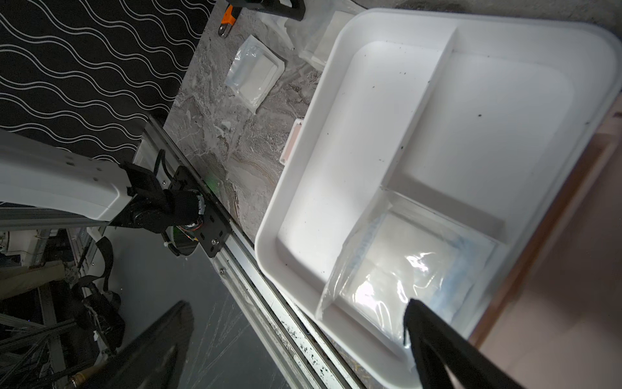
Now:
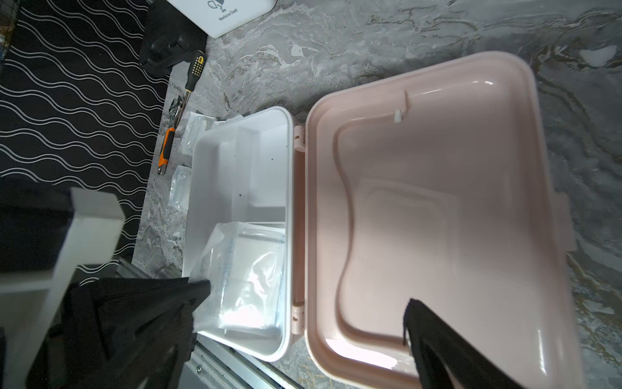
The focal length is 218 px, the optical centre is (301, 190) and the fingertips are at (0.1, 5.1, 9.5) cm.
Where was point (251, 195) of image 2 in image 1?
[411, 155]
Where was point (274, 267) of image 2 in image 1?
[433, 274]
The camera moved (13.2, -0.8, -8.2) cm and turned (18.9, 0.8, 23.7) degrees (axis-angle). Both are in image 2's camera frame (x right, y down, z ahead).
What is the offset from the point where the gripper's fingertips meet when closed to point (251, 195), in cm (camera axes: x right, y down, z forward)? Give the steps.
Same point in image 1: (411, 155)
Lens distortion: small
With the camera's turn undone = (411, 155) rotated by (-18.9, -0.8, -23.7) degrees = (396, 186)
Parallax in x = 396 - 251 = 145 px
Pixels from centre = 396 - 301 = 95 px
Depth = (focal length * move right - pixels from centre * move ahead) / parallax = (218 * 13.2 - 95 * (-8.2)) / 145 = (2877.6 - (-779)) / 145 = 3656.6 / 145 = 25.2 cm
Right of the camera = (x - centre x) * depth / focal length = (251 - 301) * 25.2 / 218 = -5.8 cm
Down from the camera = (y - centre y) * depth / focal length = (195 - 190) * 25.2 / 218 = 0.6 cm
From the fingertips = (right, down, depth) - fingertips = (-5.8, 0.6, 25.2) - (0.1, 5.1, 9.5) = (-5.9, -4.5, 15.7) cm
Between the fingers? no
